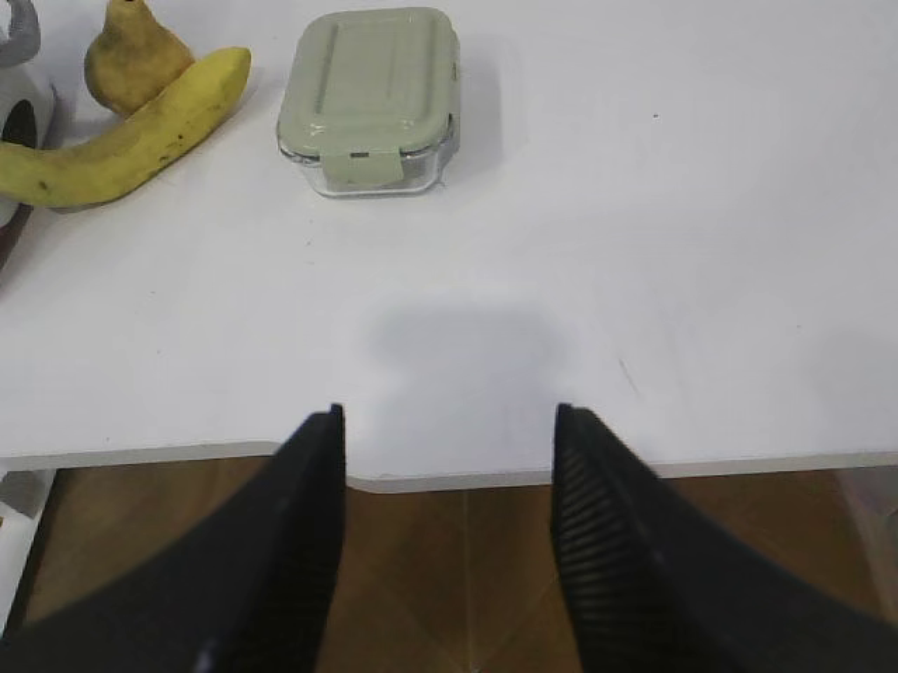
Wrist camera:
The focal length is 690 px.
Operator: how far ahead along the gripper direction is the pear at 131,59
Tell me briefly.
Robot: The pear at 131,59: 0.395 m.
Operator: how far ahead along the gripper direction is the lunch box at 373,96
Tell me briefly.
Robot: The lunch box at 373,96: 0.313 m.
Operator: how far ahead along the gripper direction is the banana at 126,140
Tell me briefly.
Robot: The banana at 126,140: 0.349 m.
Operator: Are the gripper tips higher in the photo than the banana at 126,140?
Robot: No.
